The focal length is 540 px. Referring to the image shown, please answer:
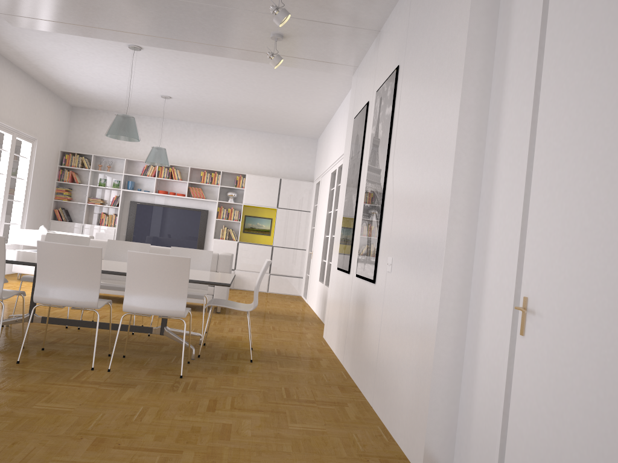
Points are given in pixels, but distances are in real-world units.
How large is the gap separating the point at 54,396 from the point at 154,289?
1030mm

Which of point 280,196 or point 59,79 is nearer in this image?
point 59,79

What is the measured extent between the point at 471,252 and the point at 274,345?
11.3ft

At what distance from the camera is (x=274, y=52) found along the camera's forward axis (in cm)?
630

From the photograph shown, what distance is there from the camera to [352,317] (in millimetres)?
4996

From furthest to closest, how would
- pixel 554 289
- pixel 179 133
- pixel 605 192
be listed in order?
pixel 179 133
pixel 554 289
pixel 605 192

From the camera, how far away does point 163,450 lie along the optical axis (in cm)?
273

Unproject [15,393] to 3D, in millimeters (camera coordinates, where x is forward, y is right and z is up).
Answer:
(3325, -1821, -1077)

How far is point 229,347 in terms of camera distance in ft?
17.8

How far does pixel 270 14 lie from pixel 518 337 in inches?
162

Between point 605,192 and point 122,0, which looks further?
point 122,0

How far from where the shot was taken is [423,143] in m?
3.41

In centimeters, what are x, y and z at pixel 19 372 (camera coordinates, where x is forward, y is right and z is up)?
(377, -204, -107)

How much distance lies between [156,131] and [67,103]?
6.07 ft

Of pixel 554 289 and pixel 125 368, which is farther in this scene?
pixel 125 368

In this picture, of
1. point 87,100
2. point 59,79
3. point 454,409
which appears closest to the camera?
point 454,409

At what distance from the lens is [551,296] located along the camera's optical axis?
2027 millimetres

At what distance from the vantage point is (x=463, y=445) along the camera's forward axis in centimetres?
268

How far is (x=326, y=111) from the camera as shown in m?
9.48

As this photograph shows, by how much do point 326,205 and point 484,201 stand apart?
649 centimetres

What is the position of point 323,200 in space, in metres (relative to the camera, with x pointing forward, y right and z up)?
(9.75, 0.26, 0.36)

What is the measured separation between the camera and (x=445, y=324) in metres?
2.80

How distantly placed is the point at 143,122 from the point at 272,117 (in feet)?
10.3
